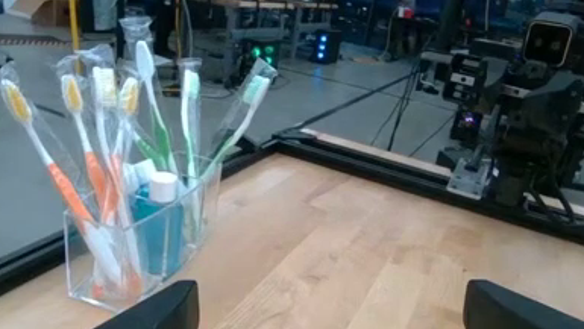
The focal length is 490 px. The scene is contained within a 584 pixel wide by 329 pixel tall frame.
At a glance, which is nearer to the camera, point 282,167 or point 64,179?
point 64,179

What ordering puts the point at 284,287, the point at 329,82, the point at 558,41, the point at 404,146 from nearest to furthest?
the point at 284,287, the point at 558,41, the point at 404,146, the point at 329,82

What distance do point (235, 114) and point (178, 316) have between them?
14.91 inches

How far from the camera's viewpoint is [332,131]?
3944 millimetres

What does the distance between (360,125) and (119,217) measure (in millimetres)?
3897

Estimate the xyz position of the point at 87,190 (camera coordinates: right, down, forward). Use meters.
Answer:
(-0.163, 0.021, 0.388)

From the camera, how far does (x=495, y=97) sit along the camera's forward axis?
530mm

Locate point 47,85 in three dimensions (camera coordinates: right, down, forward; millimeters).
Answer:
(-1877, -600, 3797)

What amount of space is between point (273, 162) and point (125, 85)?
1.242 ft

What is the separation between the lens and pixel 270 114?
4106mm

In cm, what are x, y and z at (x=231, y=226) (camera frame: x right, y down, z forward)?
(-6.9, 7.1, 55.5)

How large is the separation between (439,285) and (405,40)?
19.044ft

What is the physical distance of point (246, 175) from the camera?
70.4 cm

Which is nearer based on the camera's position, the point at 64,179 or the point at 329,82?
the point at 64,179

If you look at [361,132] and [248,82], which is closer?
[248,82]

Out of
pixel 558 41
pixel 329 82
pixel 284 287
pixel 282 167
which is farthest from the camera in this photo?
pixel 329 82

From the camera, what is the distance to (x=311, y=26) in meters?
5.67

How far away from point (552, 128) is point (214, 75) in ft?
15.21

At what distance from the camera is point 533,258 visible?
0.60 m

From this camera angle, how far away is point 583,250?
0.64m

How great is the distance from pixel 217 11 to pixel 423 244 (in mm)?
4685

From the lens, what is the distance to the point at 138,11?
473.0 cm

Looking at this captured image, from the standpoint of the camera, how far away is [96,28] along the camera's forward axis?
5.19m
